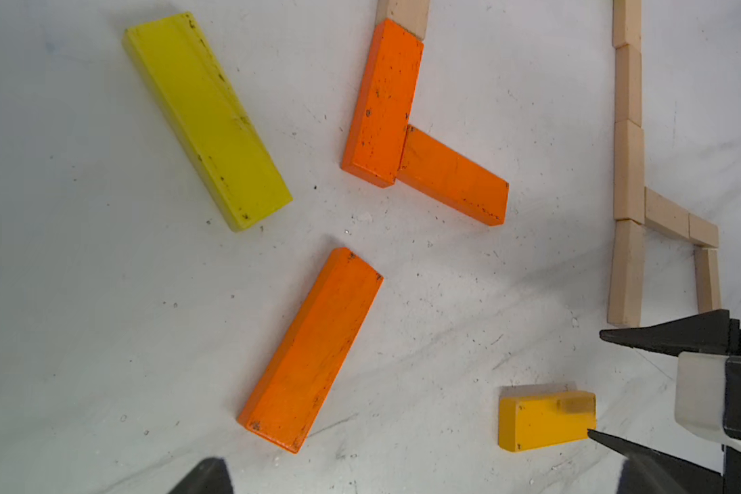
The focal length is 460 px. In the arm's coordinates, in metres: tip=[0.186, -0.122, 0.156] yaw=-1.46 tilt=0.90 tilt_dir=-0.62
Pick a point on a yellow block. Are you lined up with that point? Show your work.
Yellow block: at (206, 120)
Going straight down, the gripper lands at: (213, 381)
Gap right in the picture ≈ -0.014 m
Gap up in the picture ≈ 0.104 m
Picture right, in the arm's axes = (cos(yaw), sin(yaw)) = (cos(-1.46), sin(-1.46)) = (0.111, -0.994)
Picture up, in the arm's axes = (-sin(yaw), cos(yaw)) = (0.994, 0.111)
Move = gap right × picture right + gap up × picture up = -0.014 × (0.111, -0.994) + 0.104 × (0.994, 0.111) = (0.102, 0.025) m
Goal = tip + move = (0.186, -0.122) + (0.102, 0.025) = (0.288, -0.097) m
Distance to move = √(0.102² + 0.025²) = 0.105 m
Lined up (within 0.02 m)? 0.105 ≥ 0.02, so no
